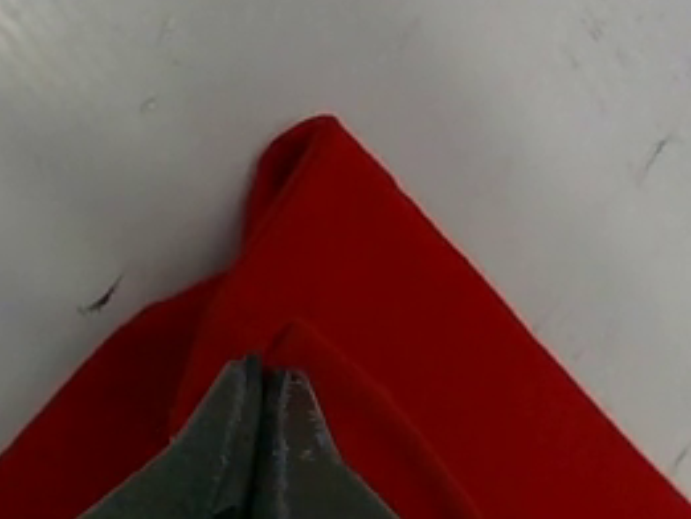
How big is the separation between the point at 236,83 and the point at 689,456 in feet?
0.542

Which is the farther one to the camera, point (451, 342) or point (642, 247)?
point (642, 247)

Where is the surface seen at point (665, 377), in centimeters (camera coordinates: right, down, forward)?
(8.6, 3.2, 28.1)

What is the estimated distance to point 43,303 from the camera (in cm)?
20.9

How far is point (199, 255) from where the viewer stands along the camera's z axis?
0.725ft

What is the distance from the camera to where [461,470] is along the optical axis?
0.258 m

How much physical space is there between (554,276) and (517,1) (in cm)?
6.8

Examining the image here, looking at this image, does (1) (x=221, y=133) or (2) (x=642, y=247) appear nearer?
(1) (x=221, y=133)

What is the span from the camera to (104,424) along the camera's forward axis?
0.697ft

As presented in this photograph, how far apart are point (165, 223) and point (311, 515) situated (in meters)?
0.134

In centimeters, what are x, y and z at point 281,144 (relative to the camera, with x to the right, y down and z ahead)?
(-1.4, -2.5, 22.4)

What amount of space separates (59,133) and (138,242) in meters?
0.028

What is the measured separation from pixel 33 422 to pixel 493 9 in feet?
0.453

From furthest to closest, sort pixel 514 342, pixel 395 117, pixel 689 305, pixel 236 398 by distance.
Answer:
pixel 689 305
pixel 514 342
pixel 395 117
pixel 236 398

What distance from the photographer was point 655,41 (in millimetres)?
263

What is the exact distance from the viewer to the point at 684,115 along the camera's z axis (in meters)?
0.270

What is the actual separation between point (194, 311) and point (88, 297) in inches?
0.88

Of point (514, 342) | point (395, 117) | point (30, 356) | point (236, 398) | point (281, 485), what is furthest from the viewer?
point (514, 342)

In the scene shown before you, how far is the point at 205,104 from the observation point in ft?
0.711

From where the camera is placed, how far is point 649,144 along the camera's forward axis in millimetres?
267

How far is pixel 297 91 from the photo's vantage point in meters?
0.225

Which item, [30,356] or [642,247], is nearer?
[30,356]

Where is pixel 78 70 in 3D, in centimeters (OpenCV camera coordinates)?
(-5.3, -3.8, 20.5)
